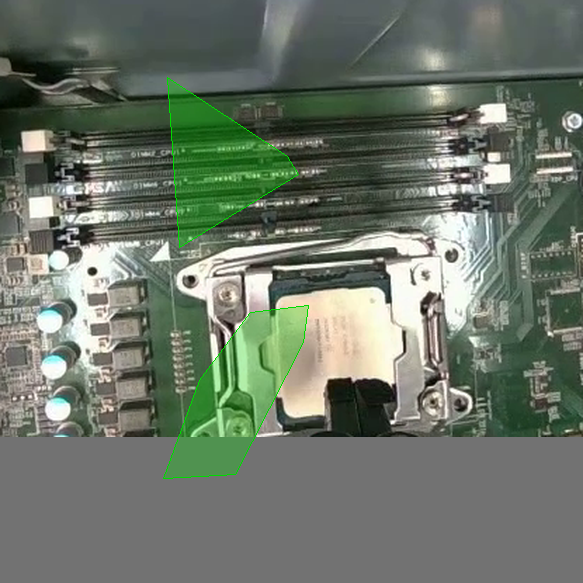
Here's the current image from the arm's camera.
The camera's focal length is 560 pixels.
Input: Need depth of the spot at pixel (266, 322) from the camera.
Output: From where the picture was taken, the spot at pixel (266, 322) is about 19.2 cm away.
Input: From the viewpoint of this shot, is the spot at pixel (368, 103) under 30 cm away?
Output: yes
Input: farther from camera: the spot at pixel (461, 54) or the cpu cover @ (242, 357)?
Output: Of the spot at pixel (461, 54) and the cpu cover @ (242, 357), the more distant from the viewpoint is the cpu cover @ (242, 357).
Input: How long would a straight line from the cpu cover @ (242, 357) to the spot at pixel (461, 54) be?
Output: distance from the cpu cover @ (242, 357) to the spot at pixel (461, 54) is roughly 12.2 cm
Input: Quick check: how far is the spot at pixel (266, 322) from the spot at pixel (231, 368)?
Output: distance from the spot at pixel (266, 322) to the spot at pixel (231, 368) is roughly 2.0 cm
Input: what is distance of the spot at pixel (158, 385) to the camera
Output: Relative to the camera, the spot at pixel (158, 385) sits at a depth of 19.7 cm.
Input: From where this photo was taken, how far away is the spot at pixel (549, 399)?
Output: In this image, the depth of the spot at pixel (549, 399) is roughly 21.2 cm.
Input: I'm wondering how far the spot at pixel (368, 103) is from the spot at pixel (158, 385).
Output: Taking depth into account, the spot at pixel (158, 385) and the spot at pixel (368, 103) are 12.3 cm apart.
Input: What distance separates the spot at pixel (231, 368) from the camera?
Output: The range from the camera to the spot at pixel (231, 368) is 19.4 cm.
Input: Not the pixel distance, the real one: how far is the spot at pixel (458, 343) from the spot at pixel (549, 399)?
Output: The segment joining the spot at pixel (458, 343) and the spot at pixel (549, 399) has a length of 4.4 cm.
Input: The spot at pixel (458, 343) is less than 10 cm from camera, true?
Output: no
